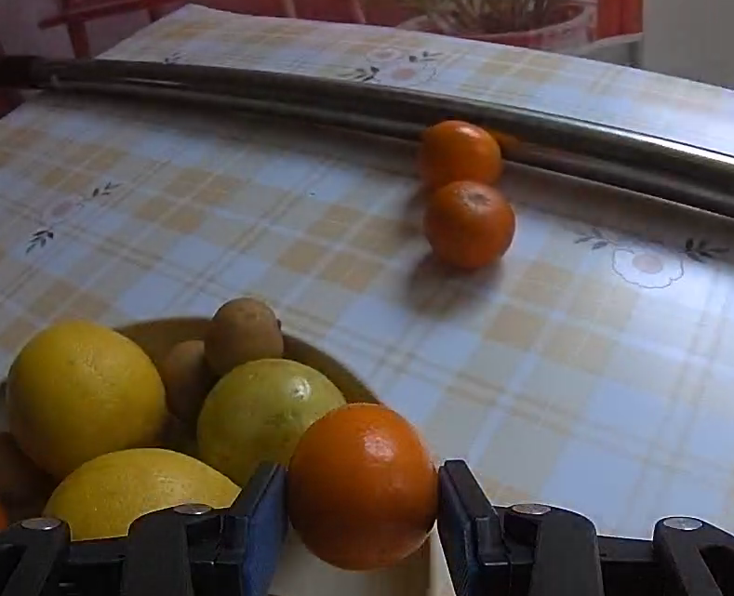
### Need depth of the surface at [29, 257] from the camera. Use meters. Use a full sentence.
In camera coordinates, the surface at [29, 257] has a depth of 0.360 metres.

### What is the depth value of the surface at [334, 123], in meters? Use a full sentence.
The picture puts the surface at [334, 123] at a depth of 0.389 metres.

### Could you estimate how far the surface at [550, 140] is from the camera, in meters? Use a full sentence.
Looking through the camera, the surface at [550, 140] is about 0.320 metres away.

